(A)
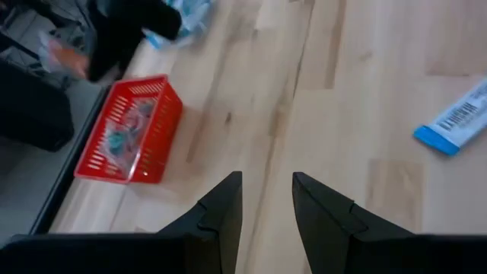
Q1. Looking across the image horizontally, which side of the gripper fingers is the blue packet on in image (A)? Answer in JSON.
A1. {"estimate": "right"}

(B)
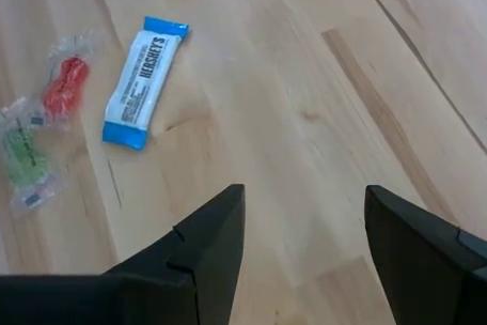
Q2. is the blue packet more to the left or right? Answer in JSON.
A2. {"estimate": "left"}

